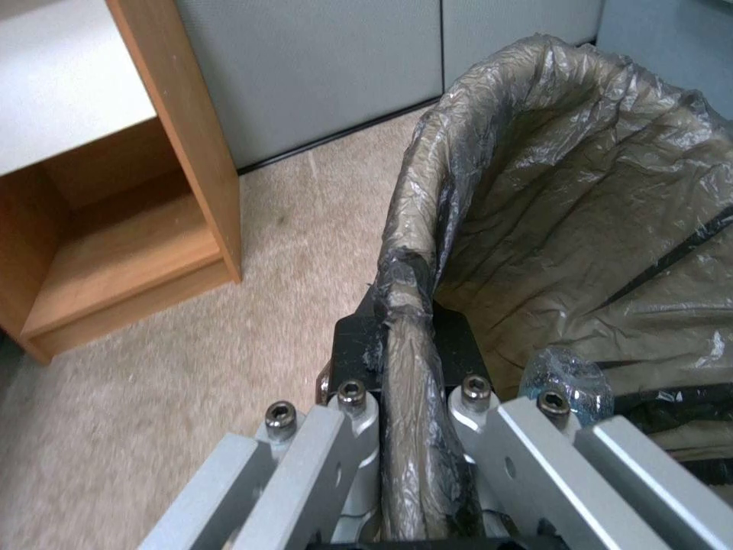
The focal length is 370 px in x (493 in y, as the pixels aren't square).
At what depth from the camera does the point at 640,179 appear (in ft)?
0.60

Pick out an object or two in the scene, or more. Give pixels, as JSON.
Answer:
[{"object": "liner", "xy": [412, 335]}]

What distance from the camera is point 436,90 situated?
910mm

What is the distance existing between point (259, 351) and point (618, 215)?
1.735 feet

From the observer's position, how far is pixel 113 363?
0.64m

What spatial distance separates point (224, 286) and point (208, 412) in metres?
0.20

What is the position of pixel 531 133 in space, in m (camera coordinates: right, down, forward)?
(0.077, -0.050, 0.173)

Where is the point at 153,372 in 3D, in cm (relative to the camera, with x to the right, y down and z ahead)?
(-35.6, 12.1, 61.8)

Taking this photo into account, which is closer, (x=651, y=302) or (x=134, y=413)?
(x=651, y=302)

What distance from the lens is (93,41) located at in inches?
19.15

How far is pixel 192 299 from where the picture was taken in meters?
0.69

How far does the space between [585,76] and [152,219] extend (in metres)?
0.81

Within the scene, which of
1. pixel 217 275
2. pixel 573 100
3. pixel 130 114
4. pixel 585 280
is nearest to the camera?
pixel 573 100

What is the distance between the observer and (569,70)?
161 millimetres

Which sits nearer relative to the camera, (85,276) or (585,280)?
(585,280)

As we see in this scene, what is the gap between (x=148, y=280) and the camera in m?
0.67

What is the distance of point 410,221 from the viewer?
124mm

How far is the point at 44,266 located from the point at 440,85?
35.35 inches
